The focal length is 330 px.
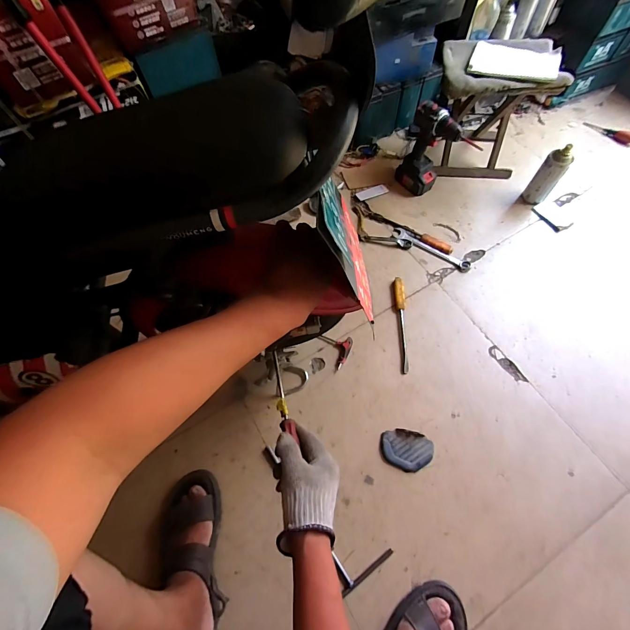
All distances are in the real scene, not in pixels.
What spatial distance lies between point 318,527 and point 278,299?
10.75 inches

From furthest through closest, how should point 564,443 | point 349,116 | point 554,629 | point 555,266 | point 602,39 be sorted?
point 602,39
point 555,266
point 564,443
point 554,629
point 349,116

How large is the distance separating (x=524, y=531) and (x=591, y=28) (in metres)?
1.541

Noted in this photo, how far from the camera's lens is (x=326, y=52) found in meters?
1.103

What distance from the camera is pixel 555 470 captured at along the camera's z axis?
691 millimetres

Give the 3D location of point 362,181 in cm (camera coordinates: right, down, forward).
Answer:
(15.5, -43.8, 108.7)

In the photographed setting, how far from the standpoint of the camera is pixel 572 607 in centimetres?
61.4

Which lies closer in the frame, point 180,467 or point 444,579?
point 444,579

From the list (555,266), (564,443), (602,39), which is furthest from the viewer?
(602,39)

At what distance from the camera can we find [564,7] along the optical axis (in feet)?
3.730

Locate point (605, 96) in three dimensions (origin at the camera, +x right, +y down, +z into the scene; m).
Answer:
(1.094, -0.824, 1.248)

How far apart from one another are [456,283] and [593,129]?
0.866 m

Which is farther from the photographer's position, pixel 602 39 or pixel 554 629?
pixel 602 39

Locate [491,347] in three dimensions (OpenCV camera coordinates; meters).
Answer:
(0.436, 0.079, 0.818)

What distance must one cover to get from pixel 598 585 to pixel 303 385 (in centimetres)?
67.8

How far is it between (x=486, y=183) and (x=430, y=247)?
1.017ft

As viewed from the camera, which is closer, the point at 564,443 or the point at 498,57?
the point at 564,443

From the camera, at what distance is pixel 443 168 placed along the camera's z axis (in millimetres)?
1090

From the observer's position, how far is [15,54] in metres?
0.769

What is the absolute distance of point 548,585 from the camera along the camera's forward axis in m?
0.619

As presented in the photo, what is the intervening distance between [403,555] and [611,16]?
167.0 centimetres

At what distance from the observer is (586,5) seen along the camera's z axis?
1093 millimetres

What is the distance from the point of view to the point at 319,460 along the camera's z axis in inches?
17.96
